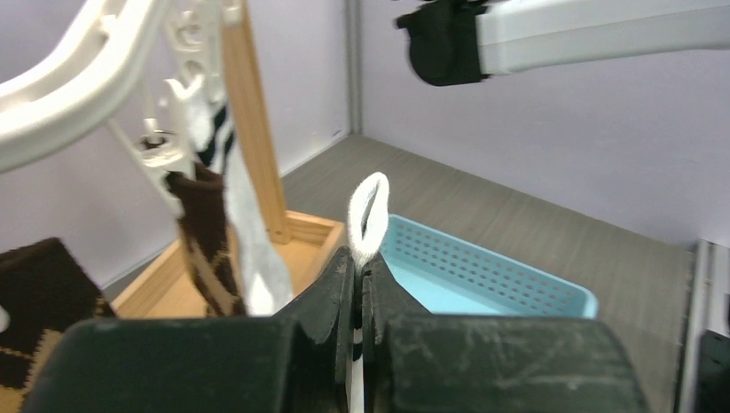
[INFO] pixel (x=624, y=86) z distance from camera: 0.591 m.
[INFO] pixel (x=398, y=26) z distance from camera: 0.325 m.
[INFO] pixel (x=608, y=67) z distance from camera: 0.590 m.
